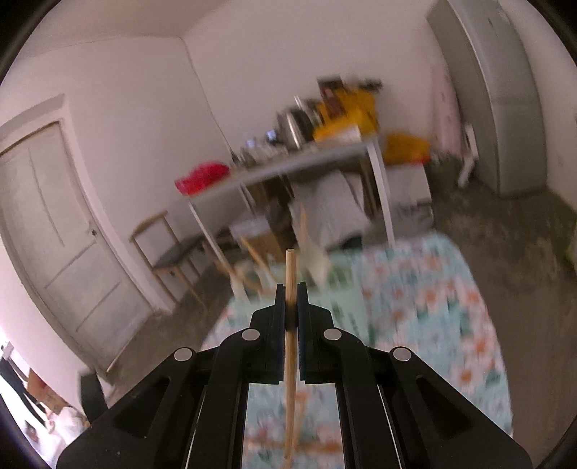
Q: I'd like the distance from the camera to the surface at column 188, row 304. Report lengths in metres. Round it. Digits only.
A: 1.54
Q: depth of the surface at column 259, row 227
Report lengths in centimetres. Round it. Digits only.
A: 136
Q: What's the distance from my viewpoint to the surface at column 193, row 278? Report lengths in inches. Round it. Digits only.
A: 70
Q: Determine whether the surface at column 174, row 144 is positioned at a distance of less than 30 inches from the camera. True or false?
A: false
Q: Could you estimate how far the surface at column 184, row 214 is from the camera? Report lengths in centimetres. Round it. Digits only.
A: 179
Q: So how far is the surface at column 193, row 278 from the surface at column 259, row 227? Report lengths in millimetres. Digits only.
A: 891
